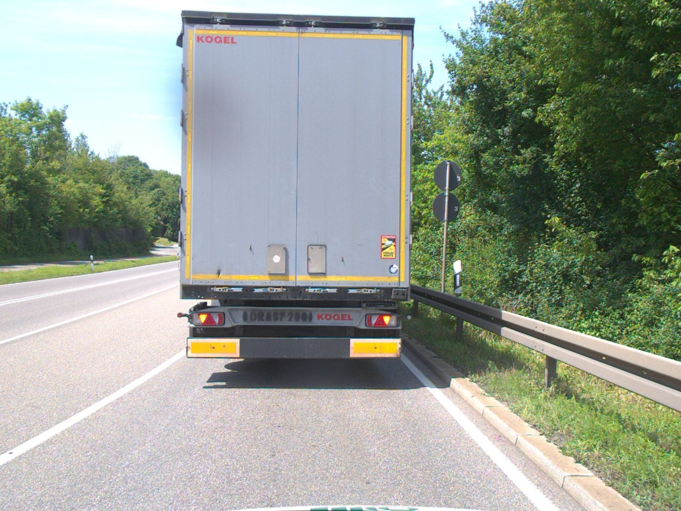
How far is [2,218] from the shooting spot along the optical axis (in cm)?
4959

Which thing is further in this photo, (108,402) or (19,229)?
(19,229)

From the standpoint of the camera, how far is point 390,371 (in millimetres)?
7927

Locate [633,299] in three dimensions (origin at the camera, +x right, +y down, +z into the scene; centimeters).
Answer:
(441, 62, 1042)

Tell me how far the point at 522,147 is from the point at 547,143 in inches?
20.5

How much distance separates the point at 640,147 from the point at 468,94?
166 inches

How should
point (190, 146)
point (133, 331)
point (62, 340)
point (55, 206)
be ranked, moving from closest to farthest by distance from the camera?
point (190, 146), point (62, 340), point (133, 331), point (55, 206)

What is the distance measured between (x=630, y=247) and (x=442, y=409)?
6522 mm

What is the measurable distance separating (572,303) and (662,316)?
3.05m

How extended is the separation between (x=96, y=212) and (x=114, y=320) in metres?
69.2

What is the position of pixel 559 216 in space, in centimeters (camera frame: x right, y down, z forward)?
(461, -77, 1451)

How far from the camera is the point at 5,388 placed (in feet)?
24.2

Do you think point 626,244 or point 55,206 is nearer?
point 626,244

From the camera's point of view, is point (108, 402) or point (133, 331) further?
point (133, 331)

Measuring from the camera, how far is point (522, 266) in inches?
599

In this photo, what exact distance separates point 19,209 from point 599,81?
49.1 m

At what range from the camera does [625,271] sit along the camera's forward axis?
11727mm

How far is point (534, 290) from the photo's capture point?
1513cm

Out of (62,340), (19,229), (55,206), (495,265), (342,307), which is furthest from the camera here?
(55,206)

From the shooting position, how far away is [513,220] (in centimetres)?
1567

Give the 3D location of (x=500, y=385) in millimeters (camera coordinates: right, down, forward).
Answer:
(1716, 1321, 7404)

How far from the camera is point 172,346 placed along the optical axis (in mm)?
10807

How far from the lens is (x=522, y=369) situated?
27.3 feet
